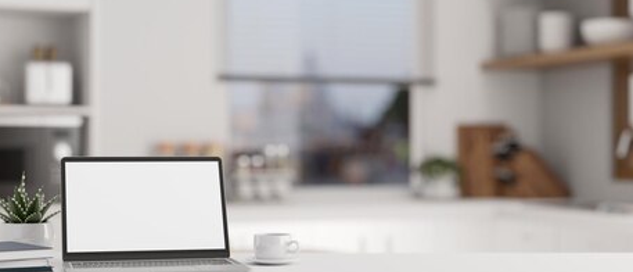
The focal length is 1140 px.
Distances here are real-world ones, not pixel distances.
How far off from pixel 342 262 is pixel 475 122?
3547 millimetres

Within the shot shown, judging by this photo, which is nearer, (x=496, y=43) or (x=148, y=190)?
(x=148, y=190)

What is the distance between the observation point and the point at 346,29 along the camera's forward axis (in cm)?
595

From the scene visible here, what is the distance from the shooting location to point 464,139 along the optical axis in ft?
20.0

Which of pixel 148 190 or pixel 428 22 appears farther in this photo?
pixel 428 22

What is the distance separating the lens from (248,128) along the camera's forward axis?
581 cm

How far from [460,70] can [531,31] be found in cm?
42

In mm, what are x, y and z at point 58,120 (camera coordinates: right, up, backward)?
(-1146, 71, -5068)

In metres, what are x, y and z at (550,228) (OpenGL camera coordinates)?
(1.04, -0.41, -5.07)

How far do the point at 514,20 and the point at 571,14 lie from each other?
309 millimetres

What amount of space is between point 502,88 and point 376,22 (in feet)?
2.58

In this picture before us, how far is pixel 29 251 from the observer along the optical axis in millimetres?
2414

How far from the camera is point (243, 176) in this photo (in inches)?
216

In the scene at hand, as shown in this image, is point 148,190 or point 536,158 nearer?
point 148,190

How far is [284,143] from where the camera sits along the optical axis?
19.4 ft

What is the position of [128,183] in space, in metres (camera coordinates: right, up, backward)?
(-0.43, -0.11, -2.59)

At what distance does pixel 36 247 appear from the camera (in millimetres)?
2438

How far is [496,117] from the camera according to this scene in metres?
6.18

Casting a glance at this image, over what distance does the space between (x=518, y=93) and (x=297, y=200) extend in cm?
143

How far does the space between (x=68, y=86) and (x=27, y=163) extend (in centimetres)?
38

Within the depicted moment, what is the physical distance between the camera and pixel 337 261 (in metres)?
2.71
